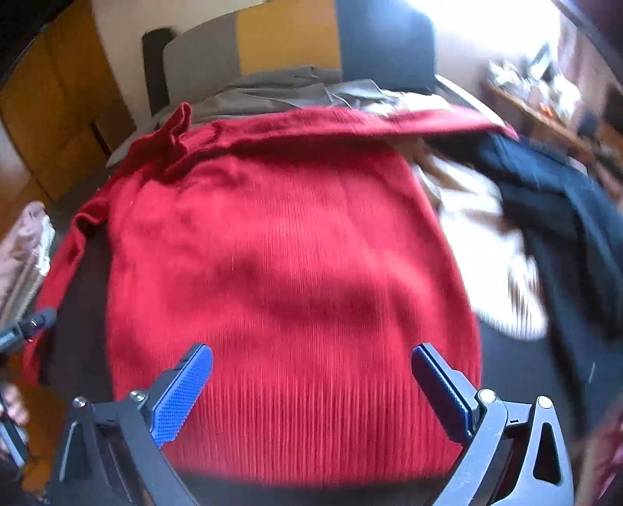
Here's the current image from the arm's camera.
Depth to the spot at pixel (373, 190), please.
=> The spot at pixel (373, 190) appears at a camera distance of 226 millimeters.
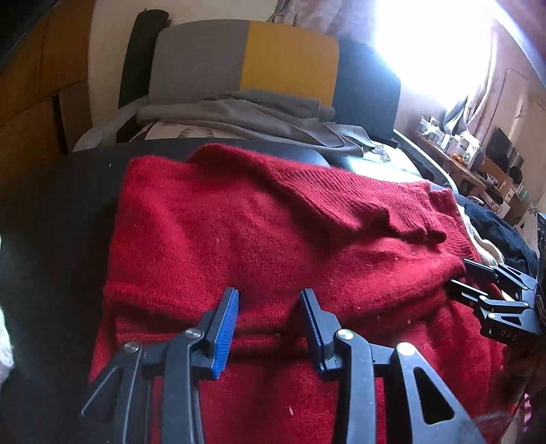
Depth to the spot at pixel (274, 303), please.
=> The spot at pixel (274, 303) appears at a camera distance of 119 millimeters.
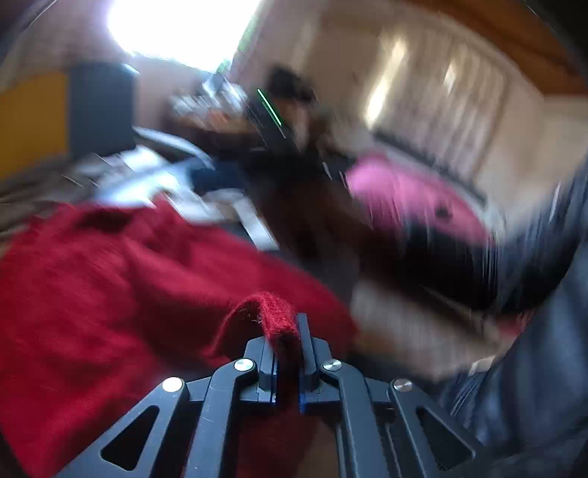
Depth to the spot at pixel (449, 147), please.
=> The spot at pixel (449, 147) appears at a camera distance of 2300 millimeters.
